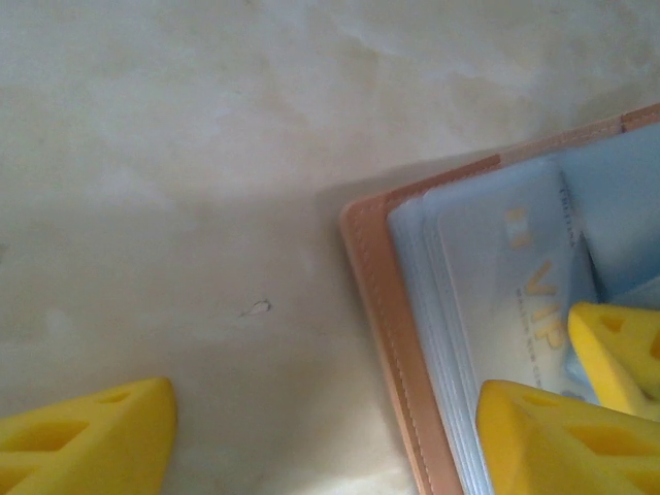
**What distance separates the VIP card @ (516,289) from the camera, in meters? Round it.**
approx. 0.11 meters

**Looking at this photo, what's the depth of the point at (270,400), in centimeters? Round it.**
approx. 10 centimeters

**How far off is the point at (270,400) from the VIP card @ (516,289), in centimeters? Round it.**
approx. 7 centimeters

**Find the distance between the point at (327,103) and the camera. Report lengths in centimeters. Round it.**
approx. 11 centimeters

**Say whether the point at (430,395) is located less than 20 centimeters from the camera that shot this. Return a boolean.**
true

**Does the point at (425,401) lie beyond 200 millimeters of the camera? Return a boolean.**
false

